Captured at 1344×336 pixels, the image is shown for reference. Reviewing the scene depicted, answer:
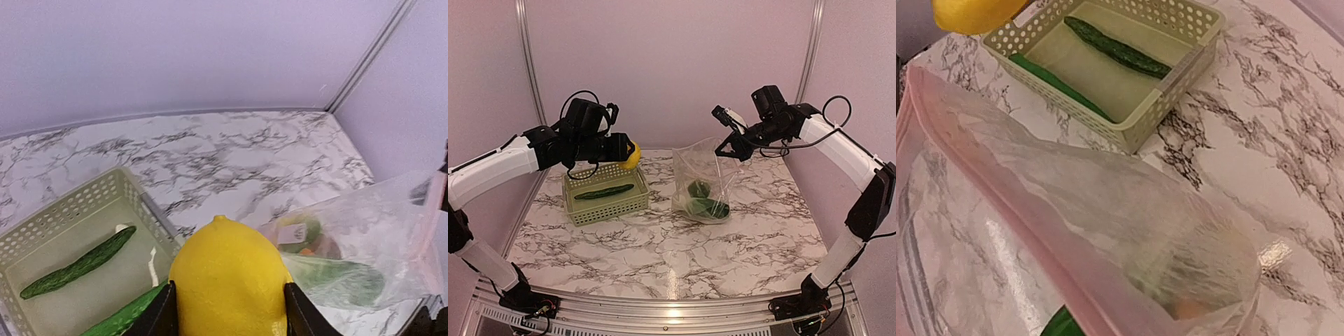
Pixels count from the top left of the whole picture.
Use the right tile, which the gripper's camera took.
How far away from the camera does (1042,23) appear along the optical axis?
528mm

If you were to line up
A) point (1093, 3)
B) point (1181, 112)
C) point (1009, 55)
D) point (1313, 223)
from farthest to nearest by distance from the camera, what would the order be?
point (1093, 3), point (1009, 55), point (1181, 112), point (1313, 223)

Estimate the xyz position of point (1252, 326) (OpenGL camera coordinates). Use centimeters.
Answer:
(13.5, -16.5, -31.4)

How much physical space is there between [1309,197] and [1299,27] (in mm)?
282

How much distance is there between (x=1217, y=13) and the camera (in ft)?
1.284

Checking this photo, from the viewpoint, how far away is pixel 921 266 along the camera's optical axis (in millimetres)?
433

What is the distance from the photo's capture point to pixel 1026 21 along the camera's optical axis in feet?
1.658

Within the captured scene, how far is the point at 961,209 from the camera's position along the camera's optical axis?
1.489 ft

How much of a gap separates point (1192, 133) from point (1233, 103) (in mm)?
70

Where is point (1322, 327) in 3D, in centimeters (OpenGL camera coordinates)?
(21.3, -17.2, -29.6)

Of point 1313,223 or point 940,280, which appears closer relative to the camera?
point 1313,223

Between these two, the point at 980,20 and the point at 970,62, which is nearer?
the point at 980,20

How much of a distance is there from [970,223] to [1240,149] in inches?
14.46

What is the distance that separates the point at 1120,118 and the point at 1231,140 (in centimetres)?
14.5

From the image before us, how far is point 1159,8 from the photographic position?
46.1cm

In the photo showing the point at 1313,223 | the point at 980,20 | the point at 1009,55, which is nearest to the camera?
the point at 980,20

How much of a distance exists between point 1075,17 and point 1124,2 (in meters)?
0.085

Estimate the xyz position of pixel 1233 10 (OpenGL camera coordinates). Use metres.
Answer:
(0.179, 0.255, -0.496)

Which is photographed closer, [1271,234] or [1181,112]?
[1271,234]

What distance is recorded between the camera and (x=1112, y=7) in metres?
0.532

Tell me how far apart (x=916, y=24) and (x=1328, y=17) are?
0.830 meters

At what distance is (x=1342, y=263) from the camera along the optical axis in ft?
1.042

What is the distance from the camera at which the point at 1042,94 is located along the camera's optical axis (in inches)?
18.99
